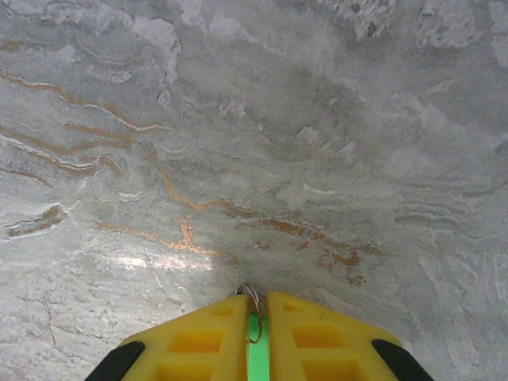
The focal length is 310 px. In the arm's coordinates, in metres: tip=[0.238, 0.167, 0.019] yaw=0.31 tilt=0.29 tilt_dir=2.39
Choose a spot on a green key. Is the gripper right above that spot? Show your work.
Green key: pixel (255, 349)
Spot straight below the gripper: (260, 299)
Error right in the picture: about -0.003 m
Error up in the picture: about -0.021 m
Picture right, in the arm's axes = (cos(yaw), sin(yaw)) = (cos(0.31), sin(0.31)) = (0.952, 0.305)
Picture up, in the arm's axes = (-sin(yaw), cos(yaw)) = (-0.305, 0.952)
Move = error right * picture right + error up * picture up = -0.003 * (0.952, 0.305) + (-0.021) * (-0.305, 0.952) = (0.004, -0.021) m
Goal = tip + move = (0.238, 0.167) + (0.004, -0.021) = (0.242, 0.146) m
Length of the move = sqrt(0.004^2 + (-0.021)^2) = 0.021 m
Lined up (within 0.02 m)? 0.021 >= 0.02, so no
